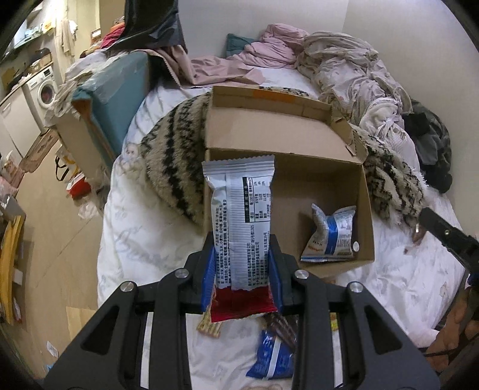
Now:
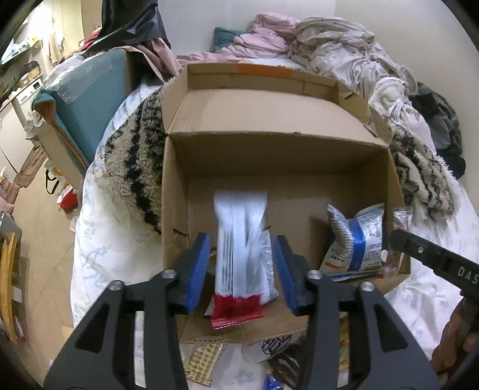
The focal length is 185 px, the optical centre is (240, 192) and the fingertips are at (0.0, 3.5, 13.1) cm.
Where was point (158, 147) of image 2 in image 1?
[191, 152]
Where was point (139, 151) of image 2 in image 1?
[175, 153]
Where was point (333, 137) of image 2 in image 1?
[318, 157]
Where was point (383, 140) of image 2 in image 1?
[359, 159]
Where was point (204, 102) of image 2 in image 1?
[229, 121]
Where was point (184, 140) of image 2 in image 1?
[218, 153]
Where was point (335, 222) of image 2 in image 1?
[316, 216]
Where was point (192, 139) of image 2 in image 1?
[223, 152]
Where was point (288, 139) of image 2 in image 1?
[285, 156]
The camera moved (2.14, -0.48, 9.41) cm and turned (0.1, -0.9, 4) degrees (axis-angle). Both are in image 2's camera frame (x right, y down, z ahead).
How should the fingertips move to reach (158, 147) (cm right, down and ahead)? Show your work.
In image 1: (191, 152)
Lens distortion: too large to triangulate
Depth by eye: about 21.9 cm
Right of the camera: about -10.8 cm
Down from the camera: about -5.8 cm
From the fingertips = (right, down, depth) - fingertips = (-10.8, -5.8, 21.9) - (0.0, 3.5, 13.1) = (-10.8, -9.3, 8.8) cm
Would closing now pinch that exact spot? no
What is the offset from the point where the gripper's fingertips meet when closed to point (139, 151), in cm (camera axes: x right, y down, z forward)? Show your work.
In image 1: (175, 153)
Lens distortion: too large to triangulate
Depth by eye: about 22.4 cm
Right of the camera: about -14.1 cm
Down from the camera: about -5.6 cm
From the fingertips = (right, down, depth) - fingertips = (-14.1, -5.6, 22.4) - (0.0, 3.5, 13.1) = (-14.1, -9.1, 9.3) cm
Would closing now pinch that exact spot? no
